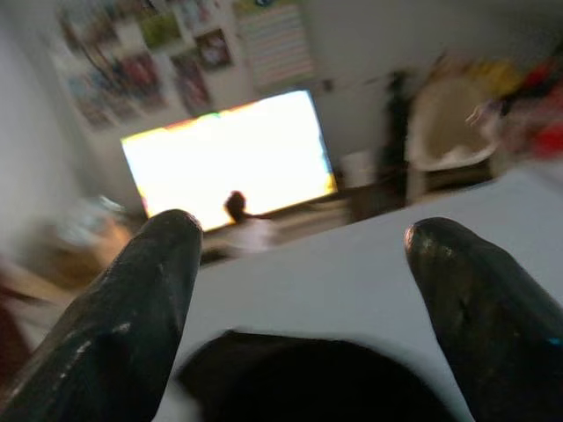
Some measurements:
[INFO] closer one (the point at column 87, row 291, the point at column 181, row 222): the point at column 87, row 291
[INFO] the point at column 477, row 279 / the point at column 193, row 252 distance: 64 mm
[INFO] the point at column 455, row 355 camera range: 80 mm
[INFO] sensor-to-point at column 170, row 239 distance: 80 mm
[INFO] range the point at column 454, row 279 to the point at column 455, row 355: 17 mm
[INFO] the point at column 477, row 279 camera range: 72 mm
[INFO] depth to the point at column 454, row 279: 80 mm
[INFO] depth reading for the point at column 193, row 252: 88 mm
